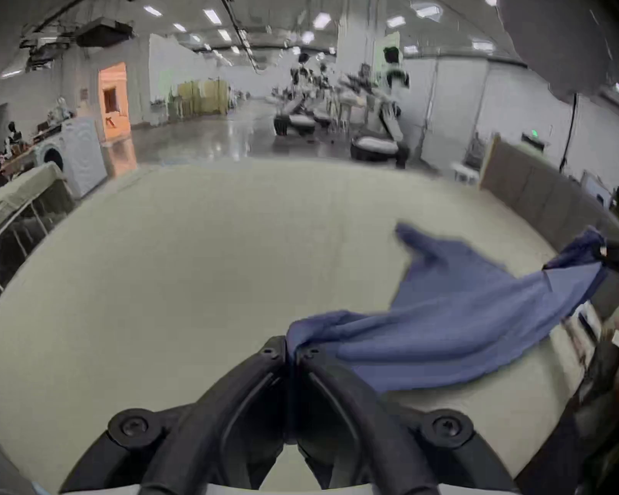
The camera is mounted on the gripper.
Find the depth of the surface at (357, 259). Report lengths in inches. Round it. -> around 16 in
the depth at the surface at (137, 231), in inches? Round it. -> around 16 in
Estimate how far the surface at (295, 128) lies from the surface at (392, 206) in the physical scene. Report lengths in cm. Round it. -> around 319 cm
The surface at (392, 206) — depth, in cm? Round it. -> around 63 cm
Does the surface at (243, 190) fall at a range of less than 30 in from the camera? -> yep
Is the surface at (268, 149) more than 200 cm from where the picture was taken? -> yep
